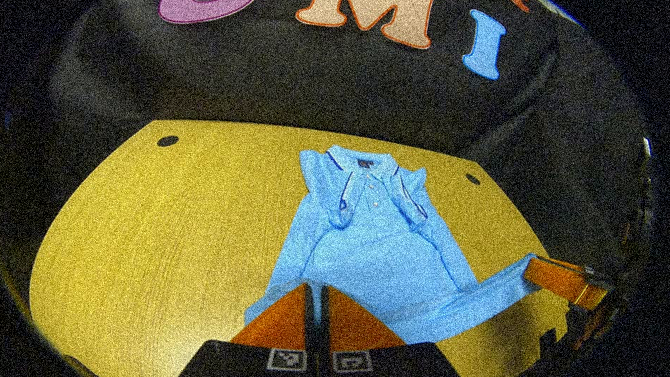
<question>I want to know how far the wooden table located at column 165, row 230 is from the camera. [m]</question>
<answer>0.245</answer>
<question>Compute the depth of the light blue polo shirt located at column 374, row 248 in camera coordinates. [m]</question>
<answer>0.308</answer>
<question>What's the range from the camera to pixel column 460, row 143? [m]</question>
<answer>0.667</answer>
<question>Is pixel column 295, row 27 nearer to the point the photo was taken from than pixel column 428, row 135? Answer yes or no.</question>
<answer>yes</answer>
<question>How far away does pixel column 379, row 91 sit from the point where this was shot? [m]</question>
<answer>0.514</answer>
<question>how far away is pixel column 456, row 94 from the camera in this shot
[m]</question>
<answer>0.528</answer>
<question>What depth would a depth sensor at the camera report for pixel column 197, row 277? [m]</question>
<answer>0.210</answer>
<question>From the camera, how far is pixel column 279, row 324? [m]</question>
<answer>0.087</answer>
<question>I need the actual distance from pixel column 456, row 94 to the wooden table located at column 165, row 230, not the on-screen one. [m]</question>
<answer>0.746</answer>
